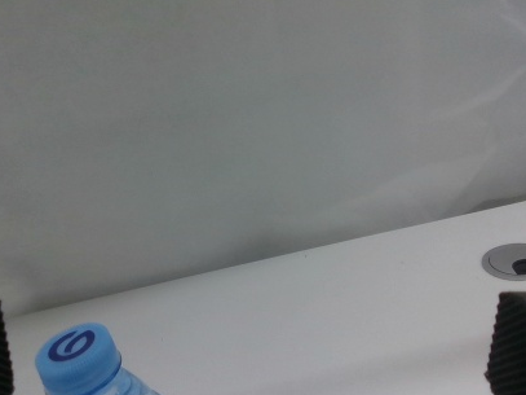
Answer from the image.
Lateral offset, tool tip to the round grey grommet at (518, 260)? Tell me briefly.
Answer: Roughly 9.0 in right.
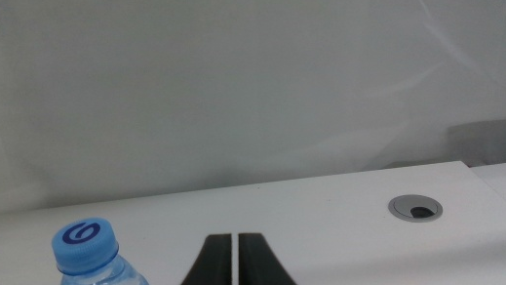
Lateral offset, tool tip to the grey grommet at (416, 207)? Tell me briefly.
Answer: Roughly 8.2 in right.
